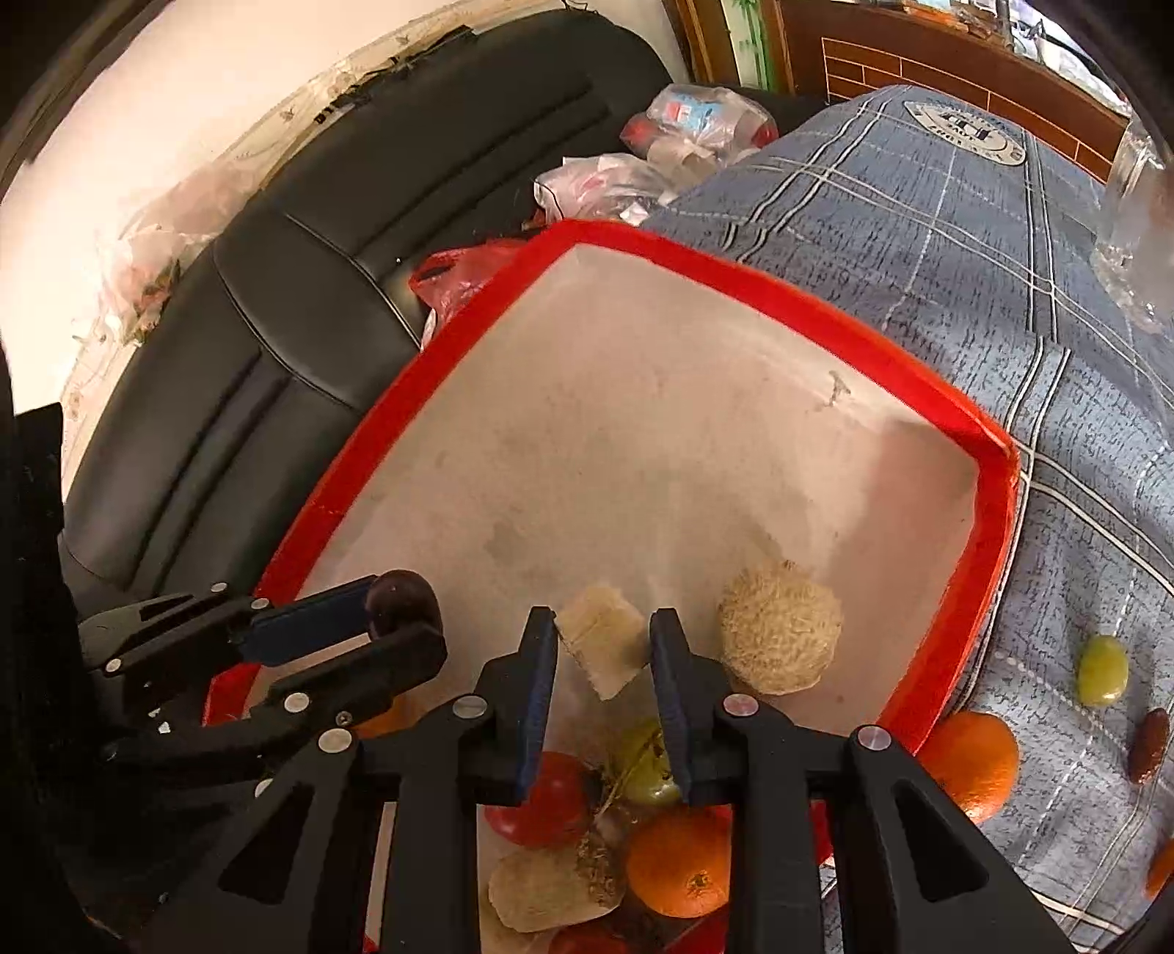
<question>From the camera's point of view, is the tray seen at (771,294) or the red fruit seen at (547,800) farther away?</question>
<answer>The tray</answer>
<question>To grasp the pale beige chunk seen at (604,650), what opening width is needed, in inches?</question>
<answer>0.8 in</answer>
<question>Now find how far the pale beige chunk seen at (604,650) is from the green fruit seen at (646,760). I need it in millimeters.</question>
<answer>31 mm</answer>
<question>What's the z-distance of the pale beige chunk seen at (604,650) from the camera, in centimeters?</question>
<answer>11.0 cm</answer>
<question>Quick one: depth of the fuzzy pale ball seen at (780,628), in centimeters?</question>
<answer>10.0 cm</answer>
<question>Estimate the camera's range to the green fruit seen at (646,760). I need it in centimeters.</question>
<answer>10.1 cm</answer>
